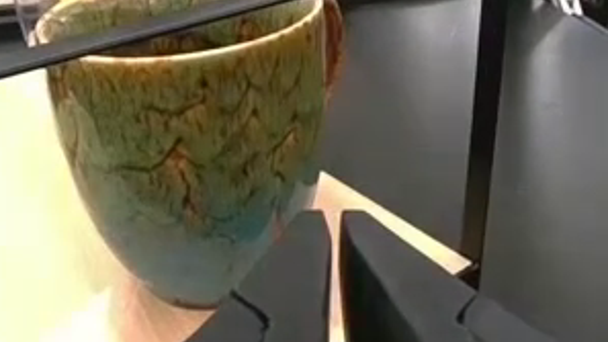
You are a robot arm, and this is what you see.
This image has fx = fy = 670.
mug (x, y):
187,123
